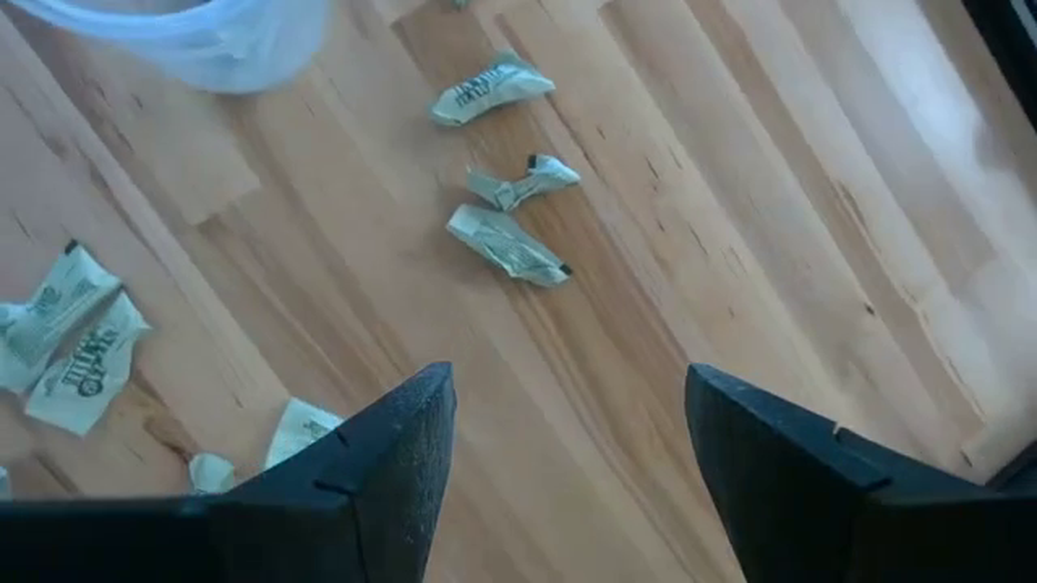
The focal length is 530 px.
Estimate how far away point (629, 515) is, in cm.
26.1
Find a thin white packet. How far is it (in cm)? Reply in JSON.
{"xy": [85, 379], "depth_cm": 21.8}
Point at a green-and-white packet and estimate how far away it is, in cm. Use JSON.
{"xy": [76, 285], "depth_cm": 21.8}
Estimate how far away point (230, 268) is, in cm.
23.2
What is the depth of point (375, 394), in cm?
24.2
